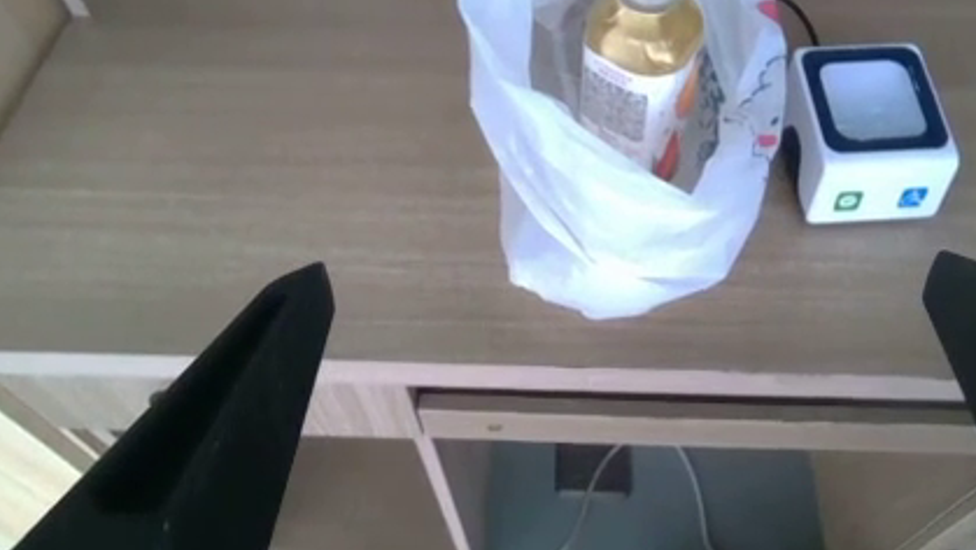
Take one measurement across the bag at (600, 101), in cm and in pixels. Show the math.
True span ≈ 18.6 cm
Edges: (471, 101), (783, 101)
Span in pixels = 783 - 471 = 312 px
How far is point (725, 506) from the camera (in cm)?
114.7
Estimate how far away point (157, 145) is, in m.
0.57
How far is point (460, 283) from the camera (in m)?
0.51
